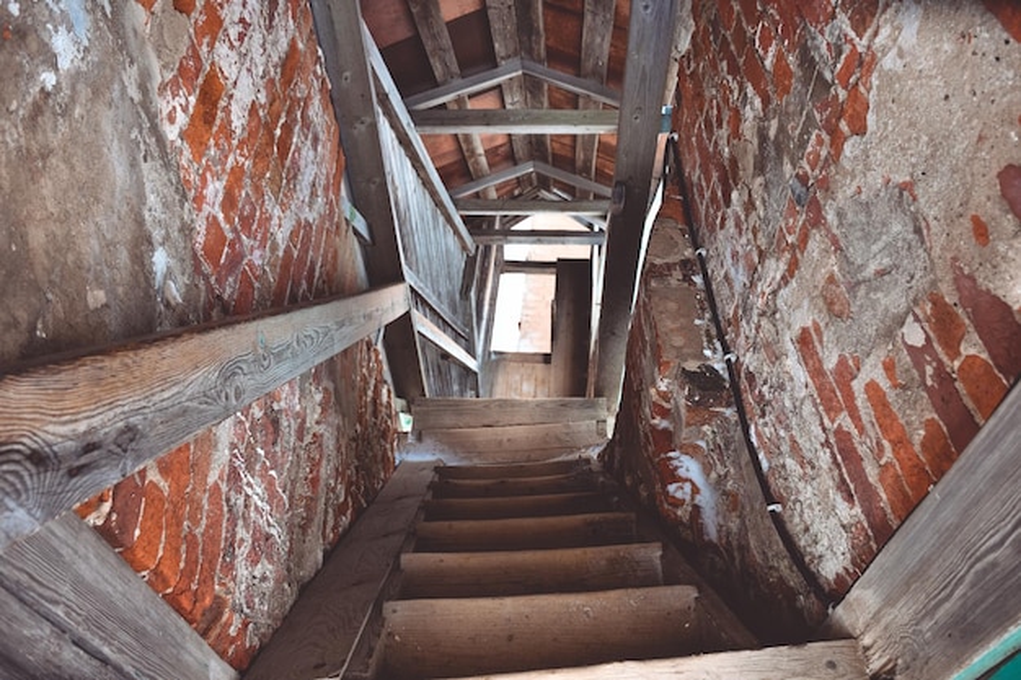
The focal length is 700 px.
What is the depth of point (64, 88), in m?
1.270
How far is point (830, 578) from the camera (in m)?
1.595
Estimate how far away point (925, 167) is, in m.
1.278
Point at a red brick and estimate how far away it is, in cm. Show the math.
Location: (943, 392)
Endpoints: (914, 320), (967, 442)
Size in the image = sqrt((967 - 914)^2 + (442 - 320)^2) = 133 px
Physical size ≈ 24.2 cm
Distance = focal length * physical size / size in the image = 700 * 24.2 / 133 = 127.4 cm
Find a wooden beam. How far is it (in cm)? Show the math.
Location: (413, 142)
Endpoints: (362, 25), (468, 251)
Size in the image = sqrt((468 - 362)^2 + (251 - 25)^2) = 250 px
Physical size ≈ 131.5 cm
Distance = focal length * physical size / size in the image = 700 * 131.5 / 250 = 368.2 cm
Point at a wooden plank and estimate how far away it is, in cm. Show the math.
Location: (530, 569)
Endpoints: (403, 576), (658, 563)
Size in the image = sqrt((658 - 403)^2 + (576 - 563)^2) = 255 px
Physical size ≈ 74.9 cm
Distance = focal length * physical size / size in the image = 700 * 74.9 / 255 = 205.6 cm
